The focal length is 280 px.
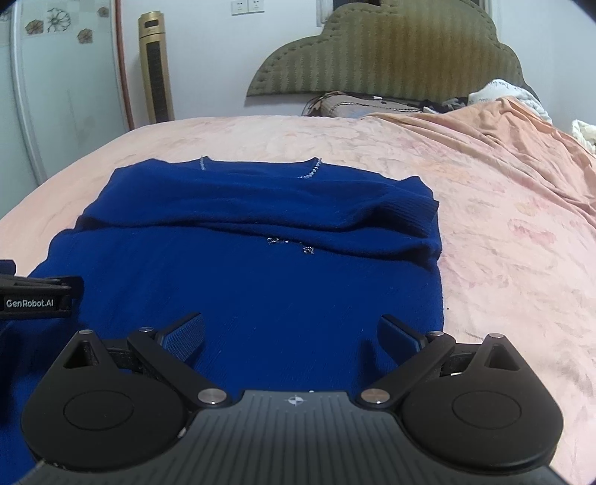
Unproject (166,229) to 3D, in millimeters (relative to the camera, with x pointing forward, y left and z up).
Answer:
(270, 137, 20)

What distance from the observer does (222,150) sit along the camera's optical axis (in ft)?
1.548

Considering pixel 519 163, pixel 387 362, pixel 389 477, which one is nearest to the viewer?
pixel 389 477

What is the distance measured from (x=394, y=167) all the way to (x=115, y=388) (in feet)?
1.385

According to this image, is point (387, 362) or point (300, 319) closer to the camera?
point (387, 362)

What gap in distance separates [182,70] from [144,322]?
1551mm

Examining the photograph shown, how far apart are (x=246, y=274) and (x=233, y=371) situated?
85 millimetres

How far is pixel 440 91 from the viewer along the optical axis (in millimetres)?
1276

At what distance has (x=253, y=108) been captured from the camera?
1378mm

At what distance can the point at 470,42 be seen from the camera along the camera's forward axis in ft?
3.457

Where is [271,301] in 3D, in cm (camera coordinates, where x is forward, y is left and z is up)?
(19.5, 1.8, -3.8)

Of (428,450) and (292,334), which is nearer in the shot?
(428,450)

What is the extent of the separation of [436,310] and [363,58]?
4.847 ft

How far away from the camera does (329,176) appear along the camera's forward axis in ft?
1.177

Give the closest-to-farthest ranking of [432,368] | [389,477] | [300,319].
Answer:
[389,477] < [432,368] < [300,319]

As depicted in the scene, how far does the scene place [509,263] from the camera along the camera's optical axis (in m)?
0.218

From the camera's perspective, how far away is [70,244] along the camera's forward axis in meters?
0.243

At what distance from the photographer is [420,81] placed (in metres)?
1.249

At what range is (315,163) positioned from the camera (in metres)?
0.385

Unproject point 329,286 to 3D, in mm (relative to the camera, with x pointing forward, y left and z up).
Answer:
(206, -25, -28)

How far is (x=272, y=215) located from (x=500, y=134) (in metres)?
0.649

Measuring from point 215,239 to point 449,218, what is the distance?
0.258 metres

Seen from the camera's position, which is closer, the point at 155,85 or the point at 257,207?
the point at 257,207
